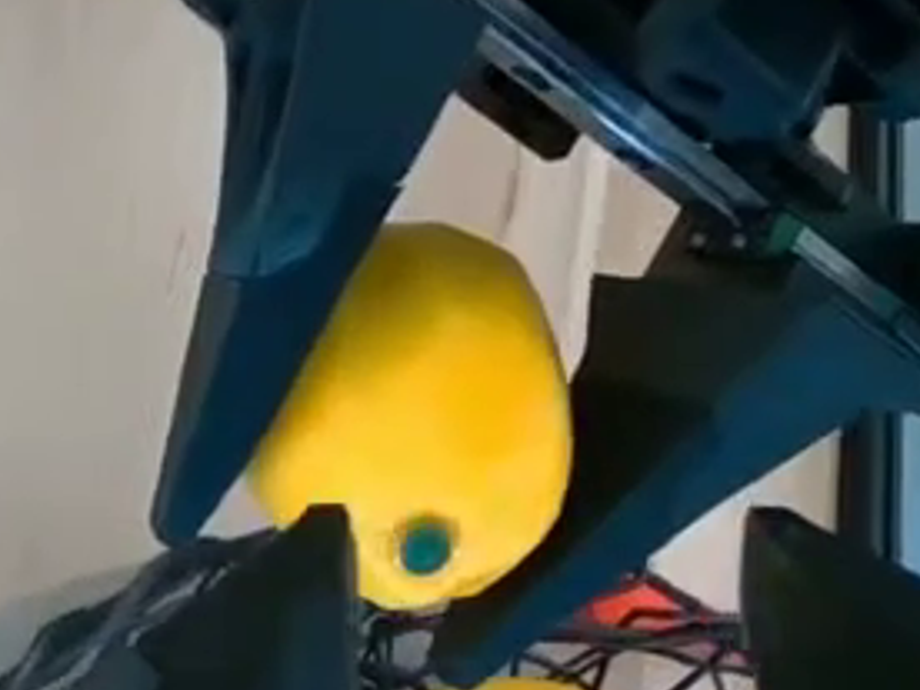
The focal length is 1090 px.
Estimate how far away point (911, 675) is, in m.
0.074
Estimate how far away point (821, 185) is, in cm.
15.2
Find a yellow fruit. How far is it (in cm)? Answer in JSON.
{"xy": [421, 431], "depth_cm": 13.3}
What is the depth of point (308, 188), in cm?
12.2
